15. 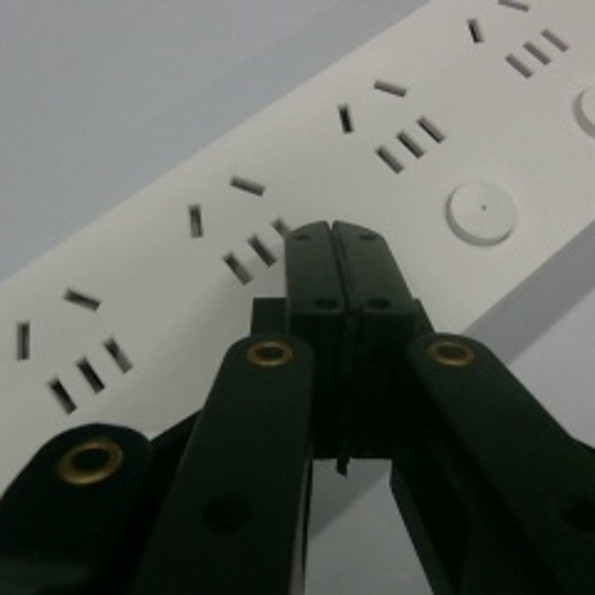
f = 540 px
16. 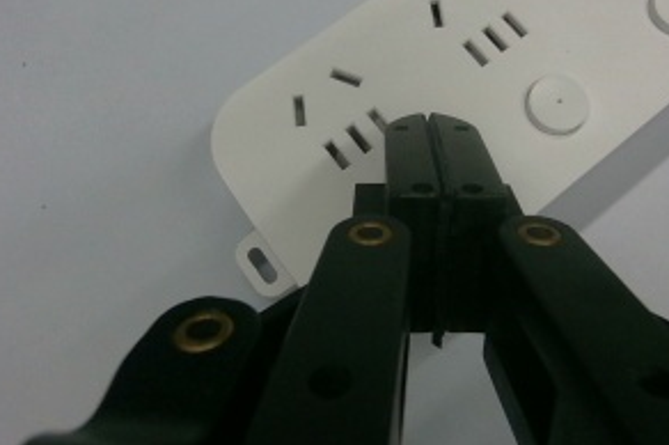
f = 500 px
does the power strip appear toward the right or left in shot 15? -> right
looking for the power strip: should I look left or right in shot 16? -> right
